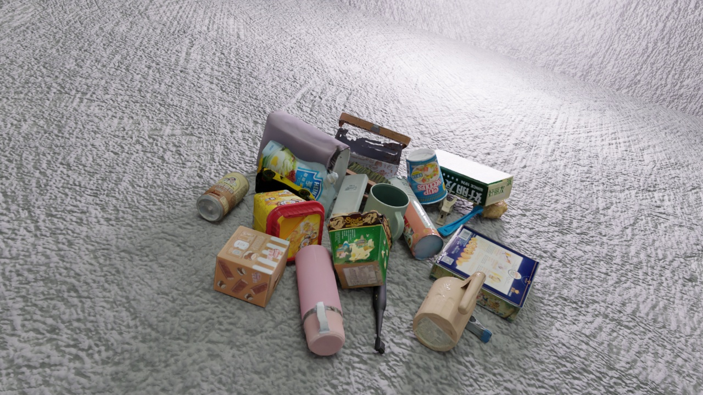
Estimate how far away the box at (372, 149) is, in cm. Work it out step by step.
Edge pixels: (335, 136), (400, 160)
True size across the view ≈ 17.1 cm
Size in the image = √((400 - 335)² + (160 - 136)²) = 69 px
Focal length ≈ 500 px
Distance = focal length × true size / size in the image = 500 × 17.1 / 69 = 123.9 cm
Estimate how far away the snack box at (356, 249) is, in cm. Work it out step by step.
Edge pixels: (359, 212), (359, 287)
True size across the view ≈ 13.7 cm
Size in the image = 287 - 212 = 75 px
Distance = focal length × true size / size in the image = 500 × 13.7 / 75 = 91.3 cm
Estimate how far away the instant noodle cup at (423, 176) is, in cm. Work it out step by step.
Edge pixels: (416, 149), (432, 203)
True size across the view ≈ 13.4 cm
Size in the image = √((432 - 416)² + (203 - 149)²) = 56 px
Distance = focal length × true size / size in the image = 500 × 13.4 / 56 = 119.6 cm
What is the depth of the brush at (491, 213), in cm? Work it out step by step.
Edge pixels: (437, 229), (506, 205)
True size across the view ≈ 17.5 cm
Size in the image = √((506 - 437)² + (229 - 205)²) = 73 px
Distance = focal length × true size / size in the image = 500 × 17.5 / 73 = 119.9 cm
